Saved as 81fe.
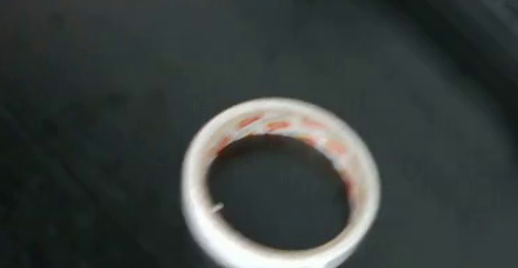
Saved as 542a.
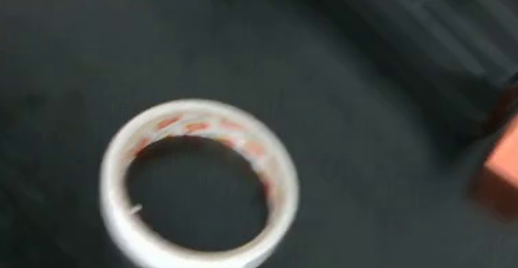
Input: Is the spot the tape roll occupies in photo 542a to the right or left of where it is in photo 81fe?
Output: left
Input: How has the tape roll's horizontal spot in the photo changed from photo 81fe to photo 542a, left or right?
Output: left
